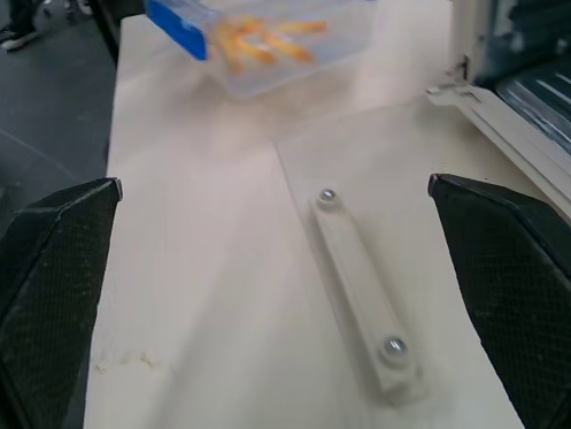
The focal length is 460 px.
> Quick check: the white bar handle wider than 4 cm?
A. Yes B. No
B
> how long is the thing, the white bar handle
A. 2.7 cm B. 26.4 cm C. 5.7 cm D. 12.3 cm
D
